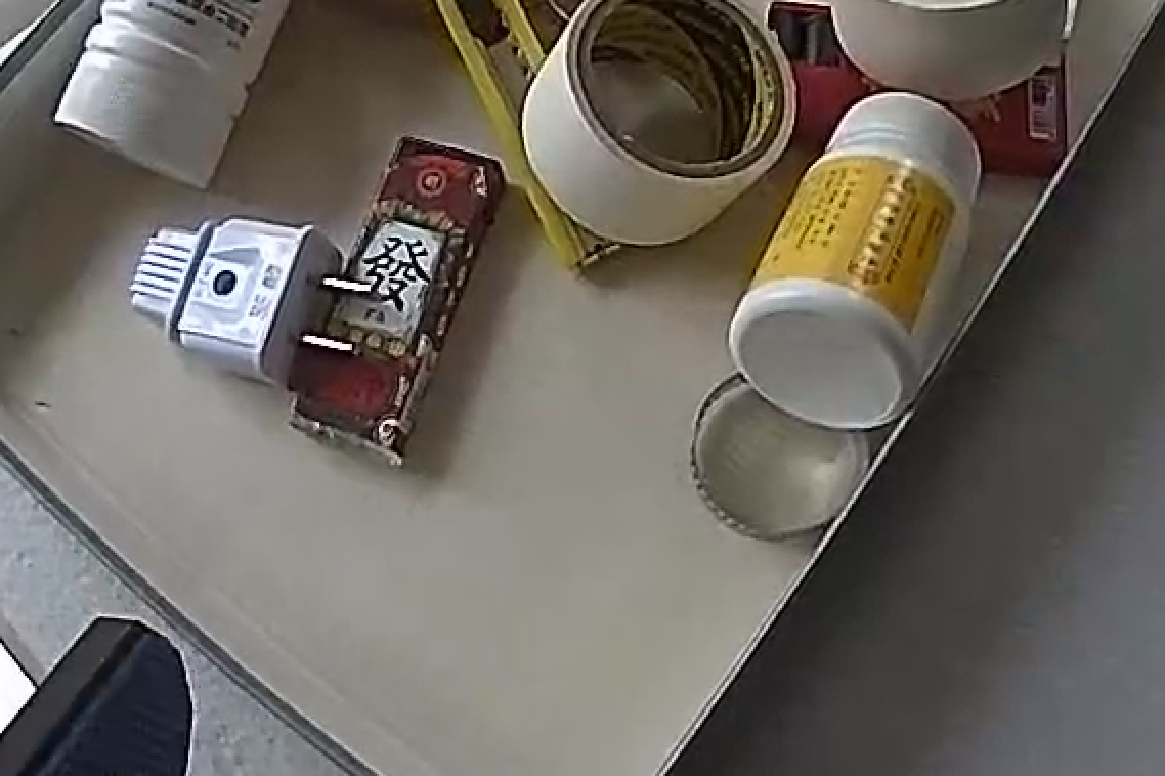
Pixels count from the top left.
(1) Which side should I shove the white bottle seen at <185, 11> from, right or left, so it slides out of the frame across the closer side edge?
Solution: right
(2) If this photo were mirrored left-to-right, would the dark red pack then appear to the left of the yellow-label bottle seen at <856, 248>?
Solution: no
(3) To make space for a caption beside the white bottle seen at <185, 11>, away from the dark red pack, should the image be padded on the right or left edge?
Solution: left
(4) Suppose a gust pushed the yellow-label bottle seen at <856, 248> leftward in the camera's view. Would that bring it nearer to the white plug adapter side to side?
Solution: yes
